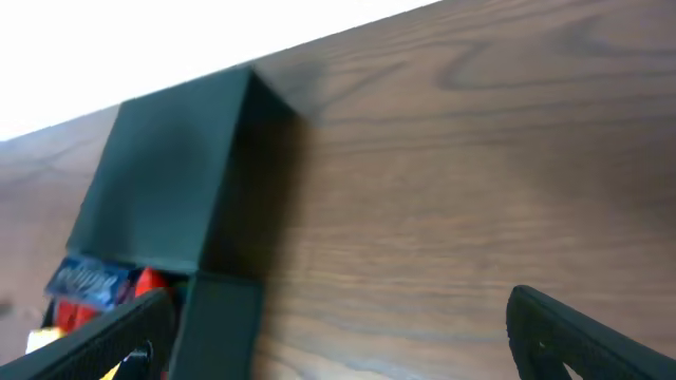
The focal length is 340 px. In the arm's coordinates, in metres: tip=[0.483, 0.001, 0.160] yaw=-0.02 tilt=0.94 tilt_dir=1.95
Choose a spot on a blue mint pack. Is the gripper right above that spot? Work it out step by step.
Blue mint pack: at (90, 281)
Where the gripper would land: (454, 327)
Offset right in the picture ≈ -0.292 m
Offset up in the picture ≈ 0.037 m
Picture right, in the arm's axes = (cos(yaw), sin(yaw)) = (cos(-0.02), sin(-0.02)) = (1.000, -0.020)
Picture up, in the arm's axes = (-sin(yaw), cos(yaw)) = (0.020, 1.000)
Move = offset right × picture right + offset up × picture up = -0.292 × (1.000, -0.020) + 0.037 × (0.020, 1.000) = (-0.291, 0.043) m
New position = tip + move = (0.483, 0.001) + (-0.291, 0.043) = (0.192, 0.044) m
Distance to move = √((-0.291)² + 0.043²) = 0.294 m
Lined up (within 0.02 m)? 0.294 ≥ 0.02, so no
